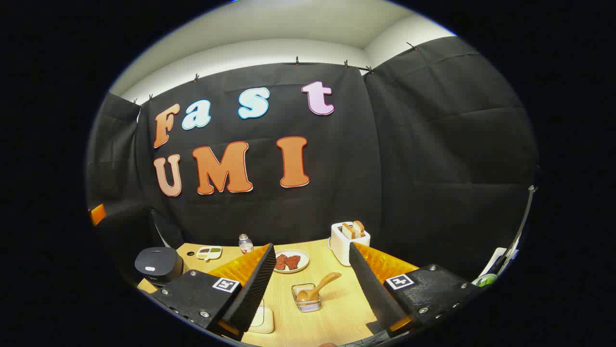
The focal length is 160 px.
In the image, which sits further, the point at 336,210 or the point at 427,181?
the point at 336,210

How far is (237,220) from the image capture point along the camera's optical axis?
0.803 meters

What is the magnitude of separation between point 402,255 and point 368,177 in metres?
0.619

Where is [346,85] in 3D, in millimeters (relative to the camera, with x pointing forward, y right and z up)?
(904, 263, 755)

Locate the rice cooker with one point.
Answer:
[156, 265]

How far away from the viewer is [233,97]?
748mm

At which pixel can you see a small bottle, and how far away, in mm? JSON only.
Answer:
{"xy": [245, 244], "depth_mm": 566}

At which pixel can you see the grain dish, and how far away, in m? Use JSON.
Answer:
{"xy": [209, 251], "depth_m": 0.653}

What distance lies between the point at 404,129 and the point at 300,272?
3.268 ft

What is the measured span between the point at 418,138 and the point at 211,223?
134.1 centimetres

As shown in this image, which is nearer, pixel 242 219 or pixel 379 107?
pixel 242 219

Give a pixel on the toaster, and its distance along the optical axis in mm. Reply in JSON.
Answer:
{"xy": [345, 242], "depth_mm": 520}

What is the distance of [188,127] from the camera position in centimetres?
70.1

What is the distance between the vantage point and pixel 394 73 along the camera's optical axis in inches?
27.80

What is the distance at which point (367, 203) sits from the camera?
932 millimetres

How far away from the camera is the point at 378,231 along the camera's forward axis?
95.4cm

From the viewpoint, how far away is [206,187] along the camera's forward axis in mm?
756

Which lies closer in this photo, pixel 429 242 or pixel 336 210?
pixel 429 242

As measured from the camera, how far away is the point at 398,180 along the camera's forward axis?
0.809m

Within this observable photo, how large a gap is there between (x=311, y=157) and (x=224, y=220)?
67.9 centimetres

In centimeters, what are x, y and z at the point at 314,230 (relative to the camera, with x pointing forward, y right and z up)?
(88.0, 2.9, -36.6)

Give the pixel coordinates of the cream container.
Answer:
(262, 320)

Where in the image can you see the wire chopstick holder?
(307, 298)
